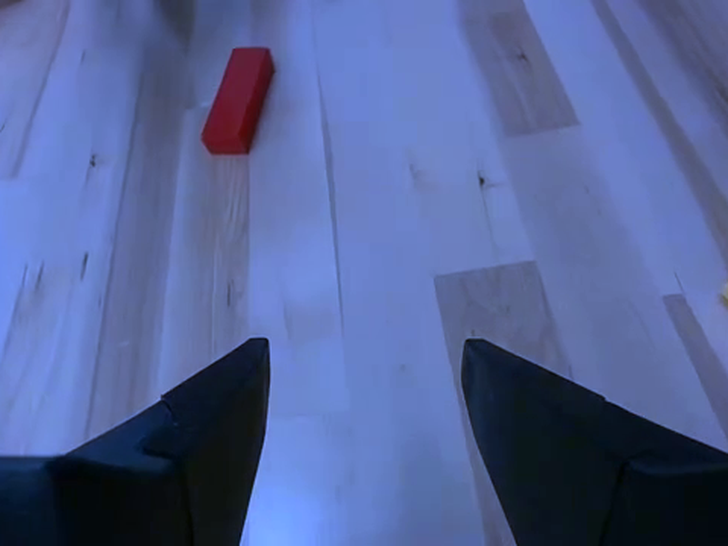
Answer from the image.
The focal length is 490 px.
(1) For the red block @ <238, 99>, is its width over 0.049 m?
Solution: nope
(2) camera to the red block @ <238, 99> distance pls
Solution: 0.284 m
